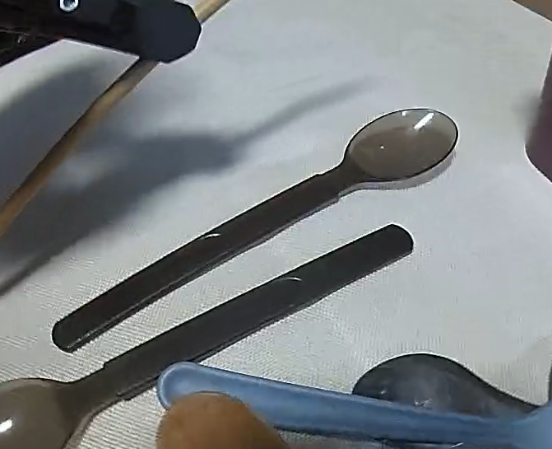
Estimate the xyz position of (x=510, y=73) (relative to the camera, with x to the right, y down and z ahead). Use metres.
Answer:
(0.127, -0.089, 0.251)

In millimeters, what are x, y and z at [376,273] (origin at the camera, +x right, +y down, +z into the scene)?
(32, 15, 160)

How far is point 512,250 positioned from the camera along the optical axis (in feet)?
0.545

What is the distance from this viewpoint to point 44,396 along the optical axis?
126 mm

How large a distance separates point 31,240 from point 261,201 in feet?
0.286

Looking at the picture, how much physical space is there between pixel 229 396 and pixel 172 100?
160mm

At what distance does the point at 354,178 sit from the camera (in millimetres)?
184

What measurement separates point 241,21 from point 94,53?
8.9 centimetres

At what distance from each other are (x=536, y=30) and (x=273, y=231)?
0.849 feet

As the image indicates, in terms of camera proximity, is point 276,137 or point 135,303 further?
point 276,137

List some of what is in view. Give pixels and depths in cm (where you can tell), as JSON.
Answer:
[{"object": "metal spoon", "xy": [421, 381], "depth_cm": 13.3}, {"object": "chopstick", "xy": [58, 153]}, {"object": "blue spoon", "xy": [536, 426], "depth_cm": 10.7}]

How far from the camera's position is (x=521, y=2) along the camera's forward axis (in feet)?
1.057

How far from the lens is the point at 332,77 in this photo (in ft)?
0.793

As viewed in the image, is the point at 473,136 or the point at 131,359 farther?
the point at 473,136

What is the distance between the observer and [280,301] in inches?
5.96

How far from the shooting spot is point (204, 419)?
0.347 ft

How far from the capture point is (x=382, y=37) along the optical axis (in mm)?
273

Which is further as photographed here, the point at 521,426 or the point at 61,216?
the point at 61,216
